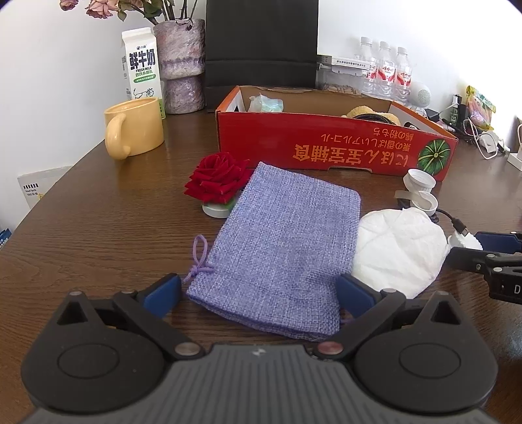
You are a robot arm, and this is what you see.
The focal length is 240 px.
Tell me if the flat lilac woven drawstring pouch is wider than 20 centimetres. Yes or no? no
How far does the camera sit from the flat lilac woven drawstring pouch in cm? Just the number. 16.7
